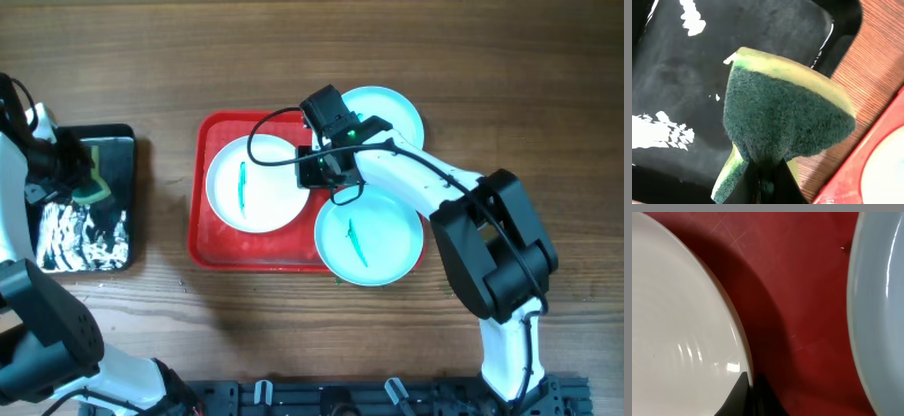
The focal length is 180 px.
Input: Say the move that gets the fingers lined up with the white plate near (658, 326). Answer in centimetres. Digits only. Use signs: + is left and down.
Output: [6.0, -1.5]
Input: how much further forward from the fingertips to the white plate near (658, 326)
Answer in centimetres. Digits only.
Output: 3.0
